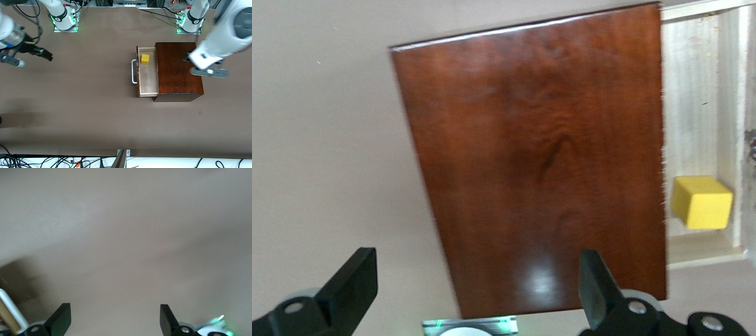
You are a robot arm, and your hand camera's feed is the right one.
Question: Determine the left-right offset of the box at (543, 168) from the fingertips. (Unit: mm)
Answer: 54 mm right, more or less.

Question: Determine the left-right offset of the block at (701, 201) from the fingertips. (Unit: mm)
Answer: 272 mm right, more or less.

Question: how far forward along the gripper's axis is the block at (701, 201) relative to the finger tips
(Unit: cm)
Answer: 27.8 cm from the fingertips.

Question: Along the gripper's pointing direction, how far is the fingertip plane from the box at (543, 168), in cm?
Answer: Close to 19.5 cm.

